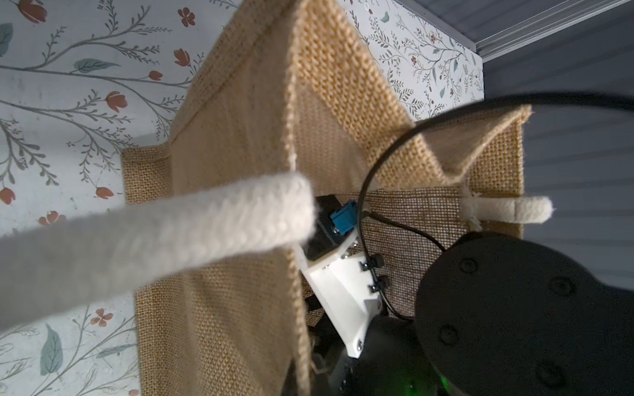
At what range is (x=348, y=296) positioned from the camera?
6.79 inches

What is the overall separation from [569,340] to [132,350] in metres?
0.290

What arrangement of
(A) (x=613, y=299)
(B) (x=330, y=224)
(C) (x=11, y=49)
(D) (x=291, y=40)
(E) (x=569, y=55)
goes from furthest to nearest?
(E) (x=569, y=55) > (C) (x=11, y=49) > (B) (x=330, y=224) > (A) (x=613, y=299) > (D) (x=291, y=40)

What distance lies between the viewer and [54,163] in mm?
207

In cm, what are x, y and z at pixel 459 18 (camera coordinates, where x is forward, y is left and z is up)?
(63.3, -30.5, 36.0)

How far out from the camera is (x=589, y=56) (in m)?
0.602

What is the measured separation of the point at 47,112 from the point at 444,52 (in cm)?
64.9

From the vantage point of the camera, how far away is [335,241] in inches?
6.54

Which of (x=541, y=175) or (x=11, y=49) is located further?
(x=541, y=175)

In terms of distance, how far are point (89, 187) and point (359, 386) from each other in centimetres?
24.8

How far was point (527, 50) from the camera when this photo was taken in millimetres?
680

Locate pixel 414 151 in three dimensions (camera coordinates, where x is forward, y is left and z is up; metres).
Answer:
(0.101, -0.034, 0.015)

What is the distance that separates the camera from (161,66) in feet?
0.858

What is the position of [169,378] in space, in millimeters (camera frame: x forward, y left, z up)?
(216, 122, -139)

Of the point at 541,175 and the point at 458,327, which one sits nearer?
the point at 458,327

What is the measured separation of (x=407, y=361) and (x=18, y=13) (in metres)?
0.351

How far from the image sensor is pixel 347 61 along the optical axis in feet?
0.278

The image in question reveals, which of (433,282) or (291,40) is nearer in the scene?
(291,40)

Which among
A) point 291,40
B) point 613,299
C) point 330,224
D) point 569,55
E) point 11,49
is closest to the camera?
point 291,40

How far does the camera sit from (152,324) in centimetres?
23.0

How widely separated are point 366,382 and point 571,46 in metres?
0.785

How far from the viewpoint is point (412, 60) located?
0.524 meters

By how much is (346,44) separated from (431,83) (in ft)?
1.799
